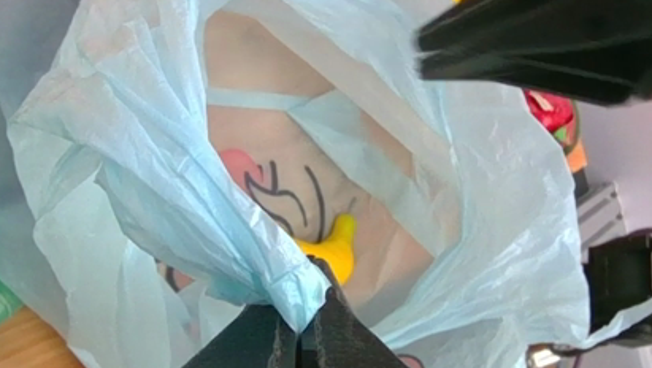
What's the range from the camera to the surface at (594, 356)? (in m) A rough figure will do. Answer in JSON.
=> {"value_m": 0.77}
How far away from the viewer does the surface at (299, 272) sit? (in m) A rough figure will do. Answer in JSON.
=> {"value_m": 0.11}
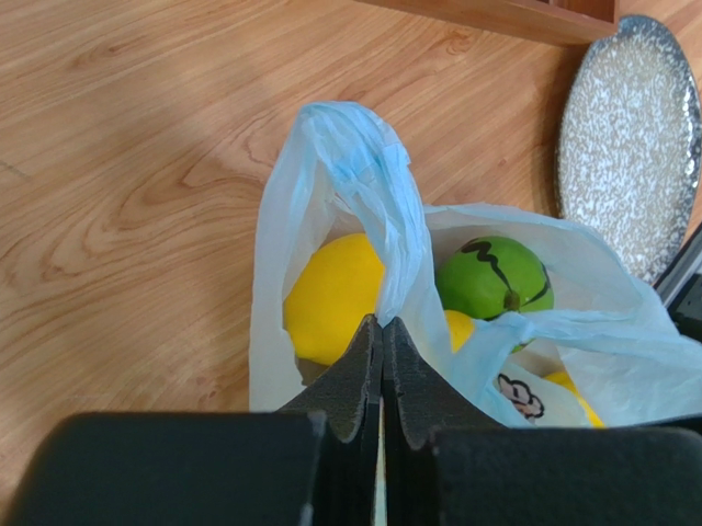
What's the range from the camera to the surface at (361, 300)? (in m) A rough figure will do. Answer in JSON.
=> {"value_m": 0.24}
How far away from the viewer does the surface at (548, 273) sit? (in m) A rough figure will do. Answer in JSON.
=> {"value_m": 0.30}
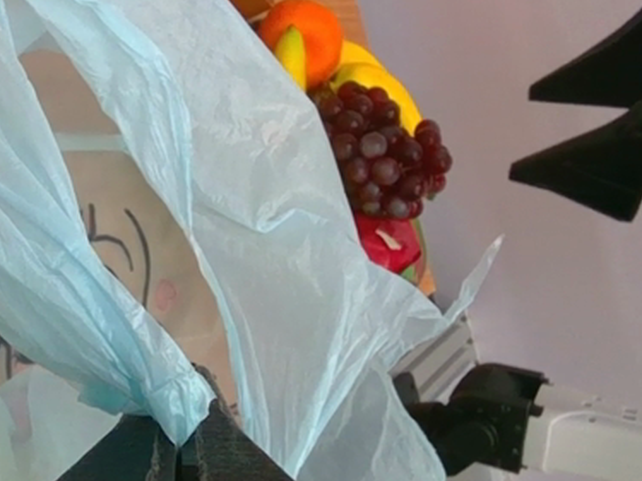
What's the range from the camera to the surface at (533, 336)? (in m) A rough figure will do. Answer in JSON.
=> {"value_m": 0.93}
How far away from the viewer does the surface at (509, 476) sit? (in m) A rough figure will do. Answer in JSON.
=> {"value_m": 0.97}
